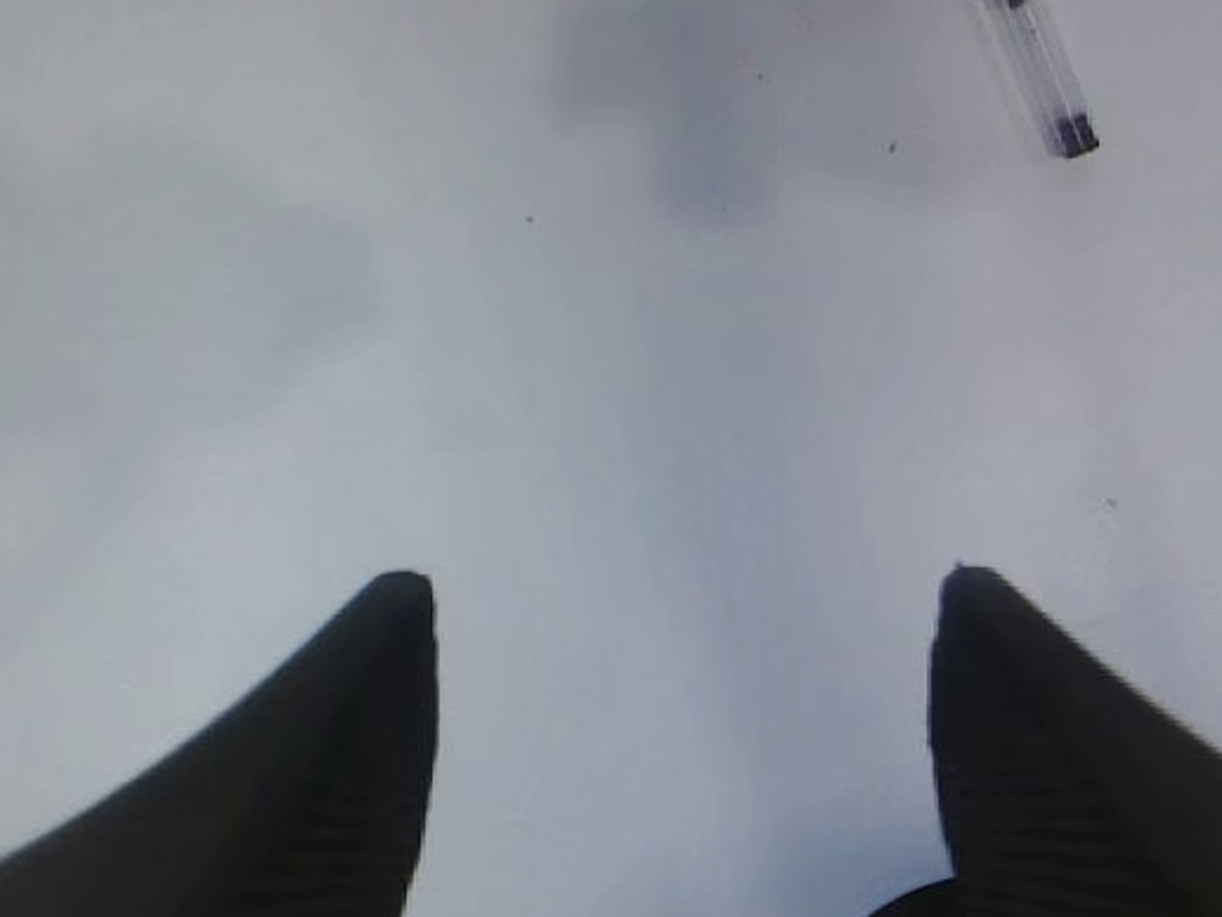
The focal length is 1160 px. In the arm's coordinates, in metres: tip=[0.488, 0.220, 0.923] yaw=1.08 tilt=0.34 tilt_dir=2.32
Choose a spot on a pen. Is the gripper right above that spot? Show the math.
Pen: pixel (1038, 64)
Where the gripper would land: (604, 458)
Offset right in the picture ≈ 0.100 m
Offset up in the picture ≈ 0.091 m
Picture right, in the arm's axes = (cos(yaw), sin(yaw)) = (cos(1.08), sin(1.08)) = (0.471, 0.882)
Picture up, in the arm's axes = (-sin(yaw), cos(yaw)) = (-0.882, 0.471)
Move = offset right × picture right + offset up × picture up = 0.100 × (0.471, 0.882) + 0.091 × (-0.882, 0.471) = (-0.033, 0.131) m
New position = tip + move = (0.488, 0.220) + (-0.033, 0.131) = (0.455, 0.351) m
Length of the move = √((-0.033)² + 0.131²) = 0.135 m
Lined up (within 0.02 m)? 0.135 ≥ 0.02, so no
